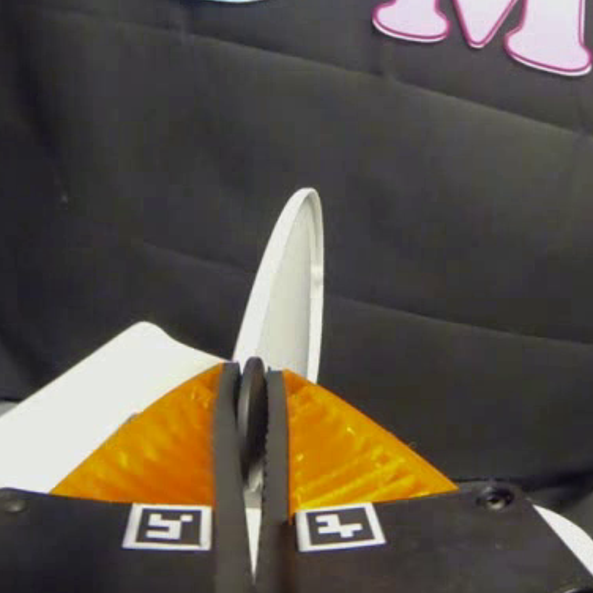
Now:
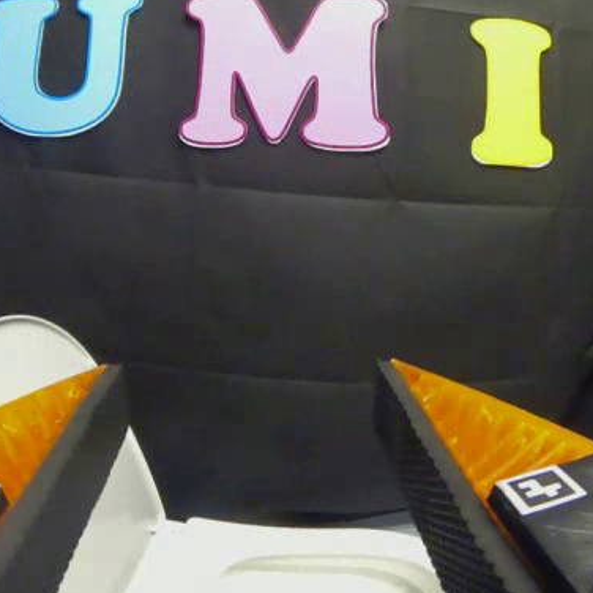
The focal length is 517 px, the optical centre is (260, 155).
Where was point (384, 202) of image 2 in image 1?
[573, 133]
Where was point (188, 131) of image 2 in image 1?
[384, 18]
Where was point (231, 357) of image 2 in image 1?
[377, 281]
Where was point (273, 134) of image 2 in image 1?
[476, 38]
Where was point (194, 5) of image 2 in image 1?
out of view
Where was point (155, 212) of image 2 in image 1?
[330, 104]
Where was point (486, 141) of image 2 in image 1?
out of view
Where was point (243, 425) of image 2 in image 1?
[366, 361]
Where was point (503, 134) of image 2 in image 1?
out of view
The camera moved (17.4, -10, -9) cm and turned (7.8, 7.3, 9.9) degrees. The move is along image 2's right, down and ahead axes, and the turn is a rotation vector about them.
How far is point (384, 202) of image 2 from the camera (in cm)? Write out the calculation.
Same point in image 1: (573, 133)
Lens distortion: too large to triangulate
Depth ≈ 82.1 cm
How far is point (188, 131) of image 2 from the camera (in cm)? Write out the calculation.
Same point in image 1: (384, 18)
Lens distortion: too large to triangulate
Depth ≈ 85.4 cm
